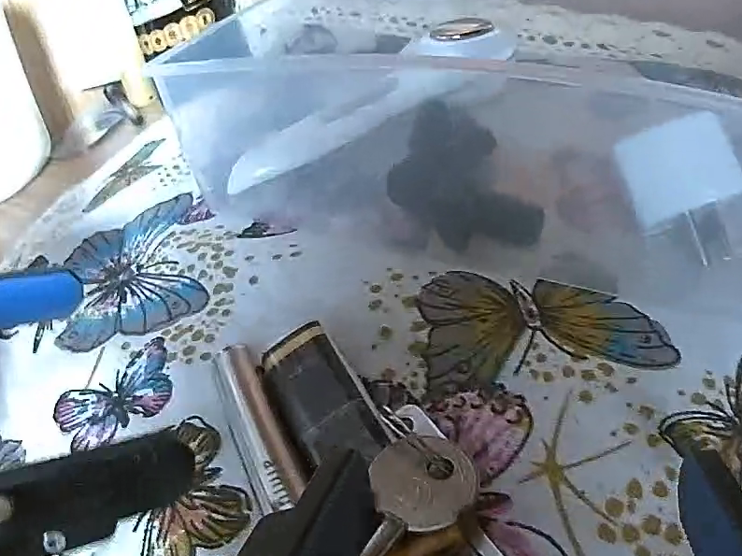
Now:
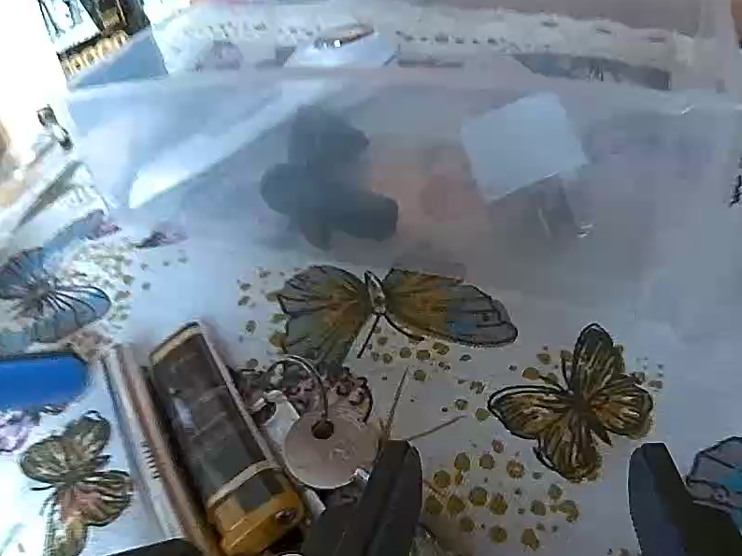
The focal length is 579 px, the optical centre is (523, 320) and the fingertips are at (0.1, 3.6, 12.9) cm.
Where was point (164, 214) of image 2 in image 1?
[267, 203]
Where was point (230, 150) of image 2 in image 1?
[343, 141]
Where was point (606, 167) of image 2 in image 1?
out of view
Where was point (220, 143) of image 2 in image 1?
[331, 132]
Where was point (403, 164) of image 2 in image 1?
[536, 169]
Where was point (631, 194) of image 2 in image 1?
out of view
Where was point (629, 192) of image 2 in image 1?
out of view
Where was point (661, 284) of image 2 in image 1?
out of view
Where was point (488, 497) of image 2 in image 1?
[662, 526]
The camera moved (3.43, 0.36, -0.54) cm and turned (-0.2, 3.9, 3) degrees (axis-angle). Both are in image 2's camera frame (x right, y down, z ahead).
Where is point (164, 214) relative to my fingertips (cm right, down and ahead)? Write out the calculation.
In image 1: (267, 203)
Lens distortion: too large to triangulate
Depth by eye ≈ 20.5 cm
Right of the camera ≈ -15.0 cm
Down from the camera ≈ -4.4 cm
From the fingertips = (right, down, depth) - fingertips = (-15.0, -4.4, 20.5) - (0.1, 3.6, 12.9) = (-15.1, -8.0, 7.6) cm
Would closing now pinch that exact spot? no
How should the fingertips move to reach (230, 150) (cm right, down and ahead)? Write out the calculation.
In image 1: (343, 141)
Lens distortion: too large to triangulate
Depth by eye ≈ 16.4 cm
Right of the camera ≈ -9.5 cm
Down from the camera ≈ -5.5 cm
From the fingertips = (right, down, depth) - fingertips = (-9.5, -5.5, 16.4) - (0.1, 3.6, 12.9) = (-9.6, -9.1, 3.5) cm
Would closing now pinch that exact spot? no
